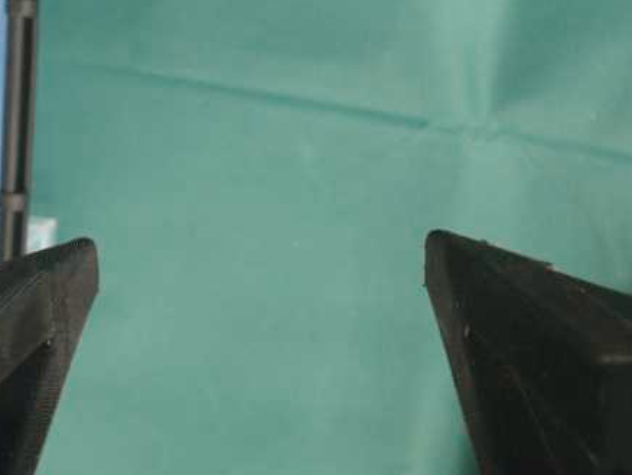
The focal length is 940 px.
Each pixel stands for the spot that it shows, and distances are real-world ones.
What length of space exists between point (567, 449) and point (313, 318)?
11.47 inches

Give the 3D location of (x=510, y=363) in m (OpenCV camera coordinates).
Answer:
(0.025, 0.016, 0.124)

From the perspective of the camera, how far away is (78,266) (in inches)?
6.15

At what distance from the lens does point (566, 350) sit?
105 millimetres

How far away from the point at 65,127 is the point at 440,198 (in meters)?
0.160

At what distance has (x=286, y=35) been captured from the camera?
38.0cm

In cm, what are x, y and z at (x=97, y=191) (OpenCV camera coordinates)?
(-9.2, -1.9, 39.2)

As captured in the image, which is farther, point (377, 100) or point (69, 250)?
point (377, 100)

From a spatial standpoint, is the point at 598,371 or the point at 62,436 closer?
the point at 598,371

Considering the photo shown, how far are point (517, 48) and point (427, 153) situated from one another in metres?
0.055

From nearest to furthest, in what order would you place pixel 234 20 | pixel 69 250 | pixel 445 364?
pixel 69 250 → pixel 234 20 → pixel 445 364

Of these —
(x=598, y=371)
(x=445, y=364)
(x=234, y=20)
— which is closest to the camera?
(x=598, y=371)

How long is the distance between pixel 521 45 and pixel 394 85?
0.053 metres

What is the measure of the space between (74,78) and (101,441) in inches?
6.38

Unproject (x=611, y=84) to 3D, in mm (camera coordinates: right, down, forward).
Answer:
(120, -63, 389)

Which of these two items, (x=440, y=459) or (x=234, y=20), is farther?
(x=440, y=459)

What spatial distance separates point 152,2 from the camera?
37.4 centimetres

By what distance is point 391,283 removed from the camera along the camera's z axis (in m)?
0.407

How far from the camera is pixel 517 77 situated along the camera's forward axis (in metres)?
0.388

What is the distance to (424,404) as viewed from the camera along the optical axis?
0.421 metres

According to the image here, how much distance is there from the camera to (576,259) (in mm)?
407

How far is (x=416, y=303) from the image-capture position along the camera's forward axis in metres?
0.410

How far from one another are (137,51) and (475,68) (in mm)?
138
